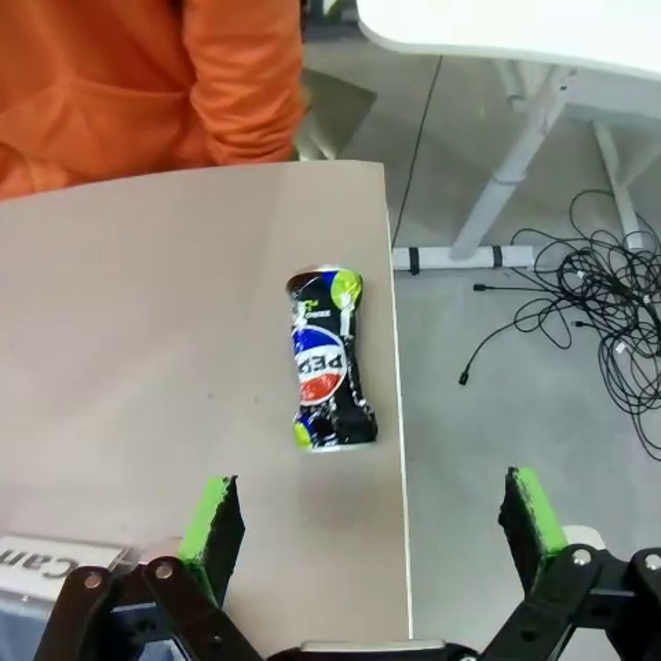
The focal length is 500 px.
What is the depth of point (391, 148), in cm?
137.1
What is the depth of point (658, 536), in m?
1.124
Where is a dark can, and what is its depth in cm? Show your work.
Position in the image: (324, 358)
Edges: (319, 268), (338, 448)
Apparent span = sqrt((338 - 319)**2 + (448 - 268)**2) = 181 px
Physical span ~ 10.8 cm
Distance from the camera = focal length * physical span / apparent span = 500 * 10.8 / 181 = 29.8 cm
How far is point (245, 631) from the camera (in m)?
0.290
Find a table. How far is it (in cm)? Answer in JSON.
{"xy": [130, 346], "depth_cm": 33.1}
